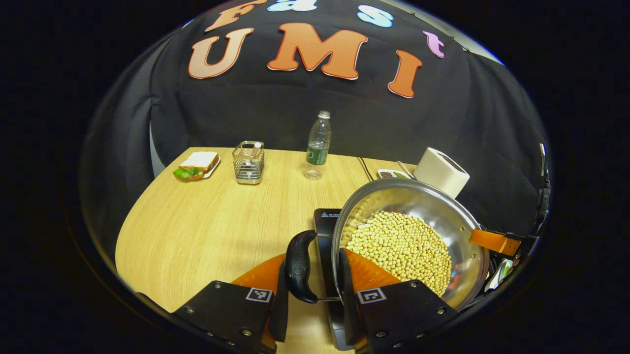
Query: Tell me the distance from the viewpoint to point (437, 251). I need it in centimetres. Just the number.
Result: 18
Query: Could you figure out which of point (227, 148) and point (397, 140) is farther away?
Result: point (397, 140)
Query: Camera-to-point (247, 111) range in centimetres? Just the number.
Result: 60
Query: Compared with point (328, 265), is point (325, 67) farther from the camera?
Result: Yes
